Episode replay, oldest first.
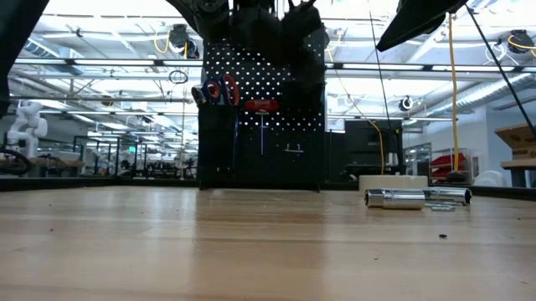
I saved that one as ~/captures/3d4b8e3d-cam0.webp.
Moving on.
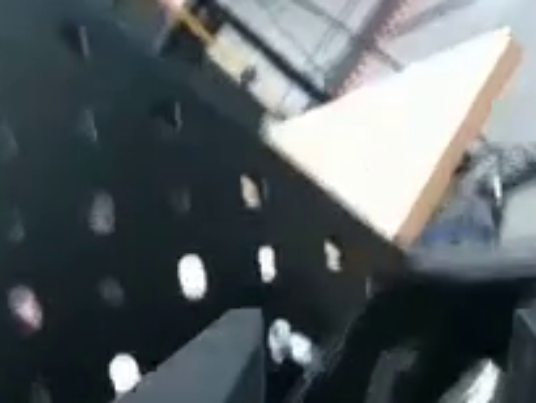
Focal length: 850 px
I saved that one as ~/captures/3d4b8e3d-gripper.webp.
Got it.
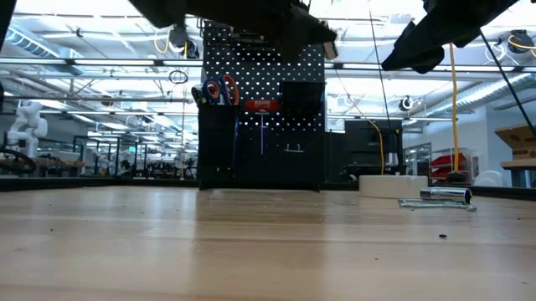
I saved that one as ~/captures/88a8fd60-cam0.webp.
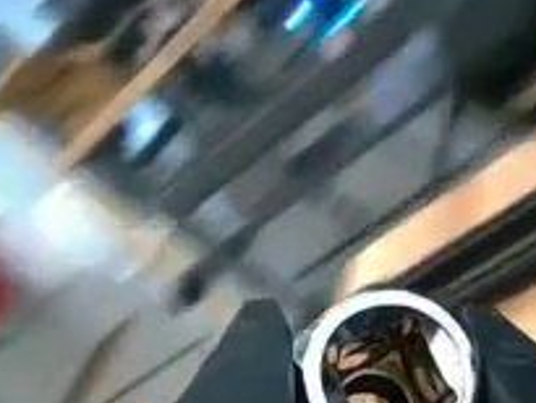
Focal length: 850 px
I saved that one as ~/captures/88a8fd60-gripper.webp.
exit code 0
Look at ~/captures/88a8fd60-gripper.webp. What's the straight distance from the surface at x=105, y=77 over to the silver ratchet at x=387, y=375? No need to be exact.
8 feet
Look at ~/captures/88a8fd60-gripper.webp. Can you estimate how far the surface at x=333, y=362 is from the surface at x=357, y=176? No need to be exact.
11 feet
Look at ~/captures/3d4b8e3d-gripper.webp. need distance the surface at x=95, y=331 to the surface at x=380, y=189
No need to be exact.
3 feet
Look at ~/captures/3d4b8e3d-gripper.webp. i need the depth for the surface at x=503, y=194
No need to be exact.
8 feet
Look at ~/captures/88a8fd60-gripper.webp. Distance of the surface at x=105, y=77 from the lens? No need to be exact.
8 feet
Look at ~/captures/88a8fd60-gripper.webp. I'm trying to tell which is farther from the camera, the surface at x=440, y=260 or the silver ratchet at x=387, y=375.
the surface at x=440, y=260
